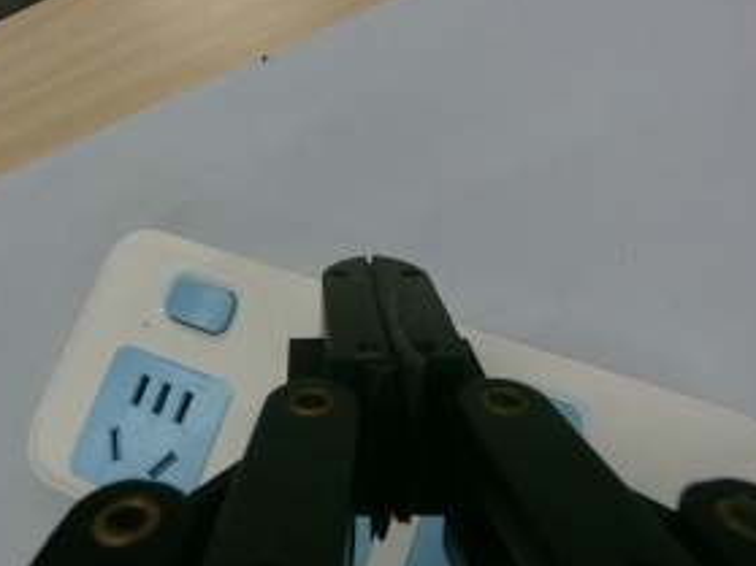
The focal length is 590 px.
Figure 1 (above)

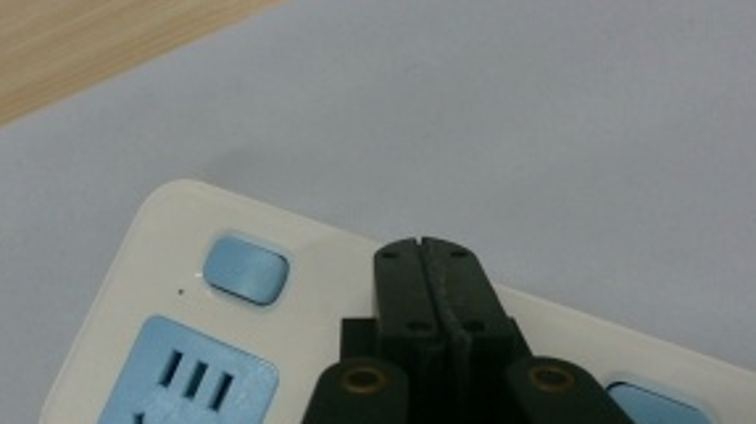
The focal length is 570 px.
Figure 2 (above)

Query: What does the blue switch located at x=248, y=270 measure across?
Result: 12 mm
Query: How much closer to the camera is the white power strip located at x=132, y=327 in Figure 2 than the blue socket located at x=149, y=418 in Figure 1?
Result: 20 mm
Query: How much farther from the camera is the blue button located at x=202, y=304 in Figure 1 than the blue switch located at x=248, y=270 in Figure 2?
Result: 28 mm
